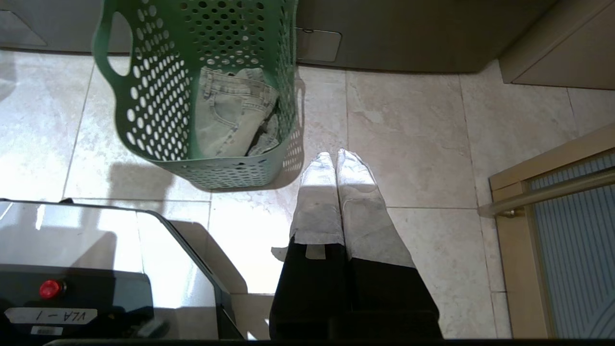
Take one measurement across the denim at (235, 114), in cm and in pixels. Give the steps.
Actual span ≈ 17.2 cm
Edge pixels: (195, 112), (269, 116)
Span in the image = sqrt((269 - 195)^2 + (116 - 112)^2) = 74 px
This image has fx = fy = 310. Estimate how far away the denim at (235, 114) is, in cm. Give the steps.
Distance = focal length * actual span / span in the image = 310 * 17.2 / 74 = 72.1 cm
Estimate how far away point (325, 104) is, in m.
0.841
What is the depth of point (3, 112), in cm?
75.3
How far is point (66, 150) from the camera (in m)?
0.743
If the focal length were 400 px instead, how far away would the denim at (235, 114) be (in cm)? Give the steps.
Distance = focal length * actual span / span in the image = 400 * 17.2 / 74 = 93.0 cm
